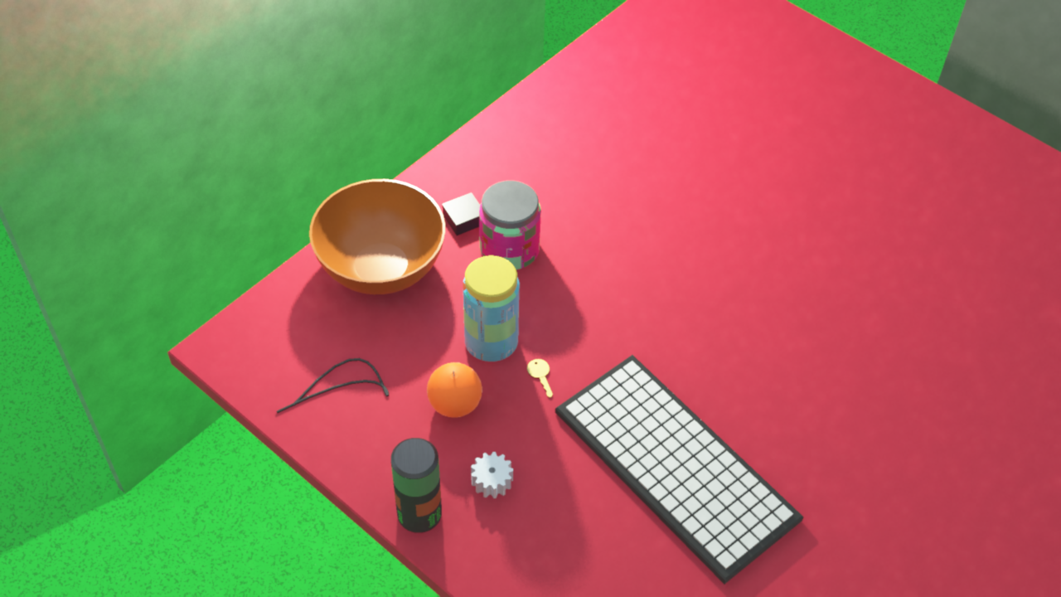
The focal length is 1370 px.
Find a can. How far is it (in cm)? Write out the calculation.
Pixel: (417, 484)
Opposite edges: (394, 487), (439, 483)
Apparent size = sqrt((439 - 394)^2 + (487 - 483)^2) = 45 px
True size ≈ 5.1 cm
Distance = focal length * true size / apparent size = 1370 * 5.1 / 45 = 155.3 cm
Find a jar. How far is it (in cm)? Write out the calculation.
Pixel: (491, 308)
Opposite edges: (463, 308), (518, 308)
Apparent size = 518 - 463 = 55 px
True size ≈ 6.7 cm
Distance = focal length * true size / apparent size = 1370 * 6.7 / 55 = 166.9 cm
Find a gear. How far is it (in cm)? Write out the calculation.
Pixel: (491, 475)
Opposite edges: (491, 455), (493, 497)
Apparent size = sqrt((493 - 491)^2 + (497 - 455)^2) = 42 px
True size ≈ 5.1 cm
Distance = focal length * true size / apparent size = 1370 * 5.1 / 42 = 166.4 cm
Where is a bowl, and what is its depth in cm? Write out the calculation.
Pixel: (377, 235)
Opposite edges: (310, 236), (443, 236)
Apparent size = 443 - 310 = 133 px
True size ≈ 17.6 cm
Distance = focal length * true size / apparent size = 1370 * 17.6 / 133 = 181.3 cm
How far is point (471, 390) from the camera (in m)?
1.674
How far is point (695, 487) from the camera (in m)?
1.640
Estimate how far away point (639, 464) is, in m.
1.657
